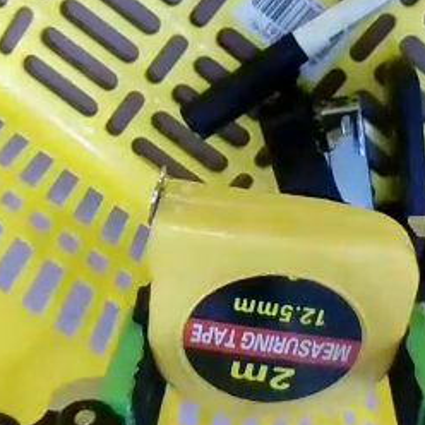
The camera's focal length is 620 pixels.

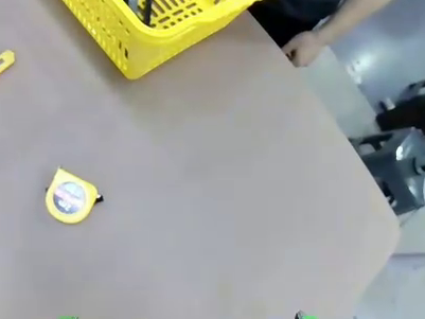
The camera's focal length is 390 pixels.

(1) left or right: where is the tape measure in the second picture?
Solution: Left
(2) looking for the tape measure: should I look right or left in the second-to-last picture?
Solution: Right
